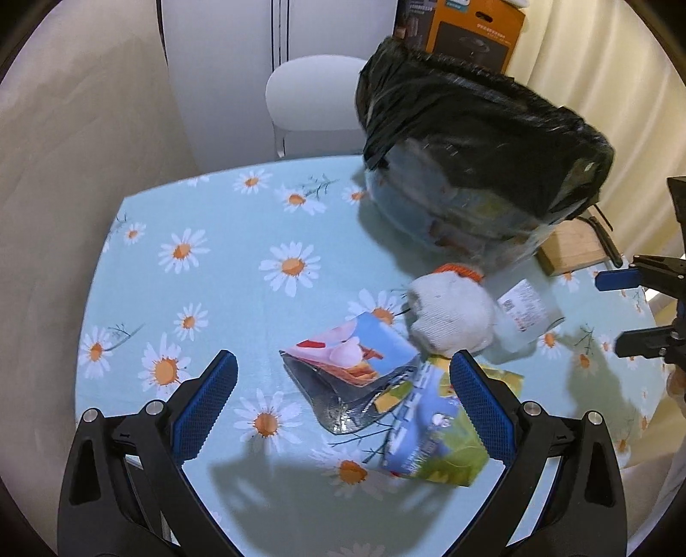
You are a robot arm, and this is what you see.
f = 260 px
Measured from the camera, the pink-blue snack wrapper at 352,364 is 174 mm away.
Measured from the camera, the green-yellow snack bag at 433,433 is 150 mm away.
Measured from the camera, the black bag liner at 479,142 is 134 mm away.
Measured from the camera, the orange cuff at 460,269 is 214 mm away.
Measured from the camera, the white chair at 312,94 is 673 mm away.
